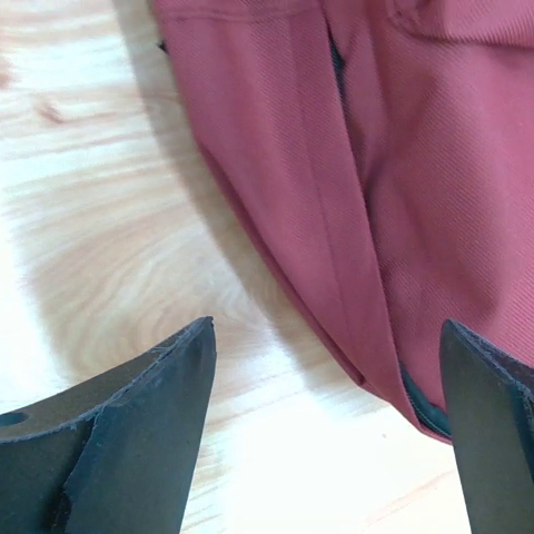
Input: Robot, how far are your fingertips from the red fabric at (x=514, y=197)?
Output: 83 mm
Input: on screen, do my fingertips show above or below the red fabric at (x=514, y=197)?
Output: below
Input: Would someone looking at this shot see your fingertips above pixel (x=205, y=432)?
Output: yes
